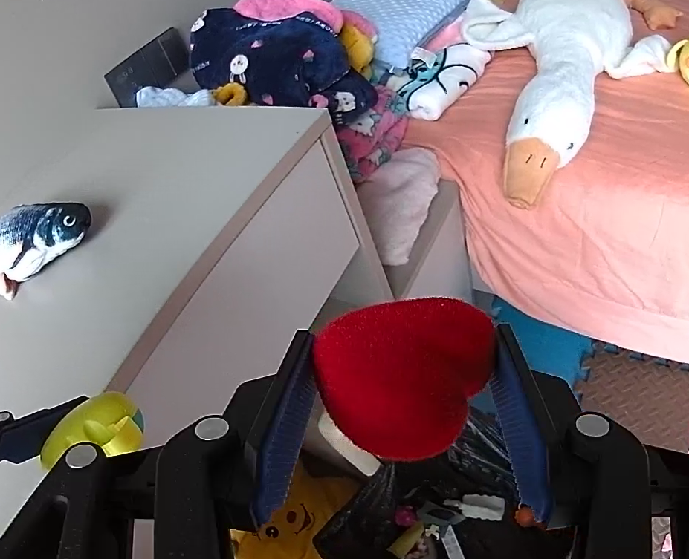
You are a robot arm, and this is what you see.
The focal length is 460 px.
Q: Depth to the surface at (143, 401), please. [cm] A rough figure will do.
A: 30 cm
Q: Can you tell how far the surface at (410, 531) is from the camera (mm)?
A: 772 mm
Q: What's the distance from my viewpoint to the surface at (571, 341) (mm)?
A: 949 mm
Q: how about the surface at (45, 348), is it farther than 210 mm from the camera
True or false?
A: true
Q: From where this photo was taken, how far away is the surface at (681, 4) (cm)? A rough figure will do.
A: 90 cm
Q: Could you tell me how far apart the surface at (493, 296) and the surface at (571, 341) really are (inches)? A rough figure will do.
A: 9 in
